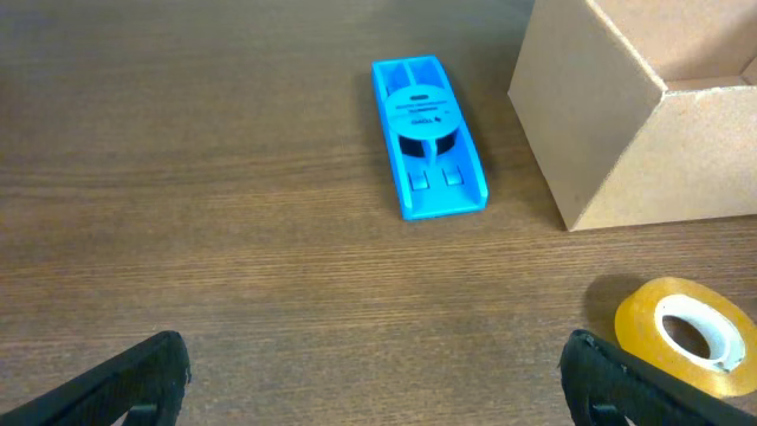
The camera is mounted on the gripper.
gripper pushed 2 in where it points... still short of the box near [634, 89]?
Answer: Yes.
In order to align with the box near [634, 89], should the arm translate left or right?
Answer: Right.
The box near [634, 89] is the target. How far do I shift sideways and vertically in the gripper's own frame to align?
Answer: 4.4 in to the right, 1.9 in up.
